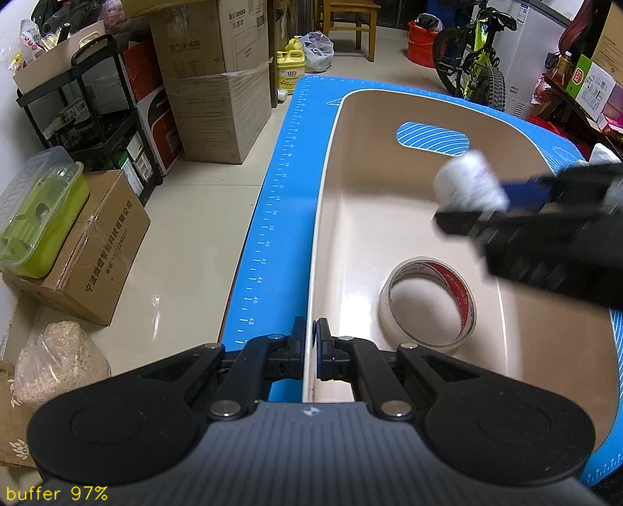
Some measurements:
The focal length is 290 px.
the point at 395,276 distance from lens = 24.6 centimeters.
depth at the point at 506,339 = 22.3 centimeters.
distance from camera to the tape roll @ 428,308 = 24.2 centimeters.
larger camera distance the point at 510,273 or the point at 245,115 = The point at 245,115.
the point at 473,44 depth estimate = 95.2 centimeters.
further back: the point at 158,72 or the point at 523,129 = The point at 158,72.
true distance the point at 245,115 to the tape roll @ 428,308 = 96.0 centimeters.
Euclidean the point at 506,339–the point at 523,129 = 50.2 centimeters.
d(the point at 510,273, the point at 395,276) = 13.7 centimeters.
